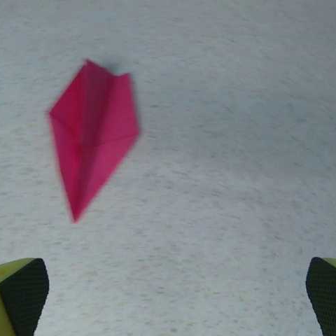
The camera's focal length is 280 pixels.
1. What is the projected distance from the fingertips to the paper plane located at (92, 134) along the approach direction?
roughly 25.1 cm
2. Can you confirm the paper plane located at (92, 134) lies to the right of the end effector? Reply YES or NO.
NO
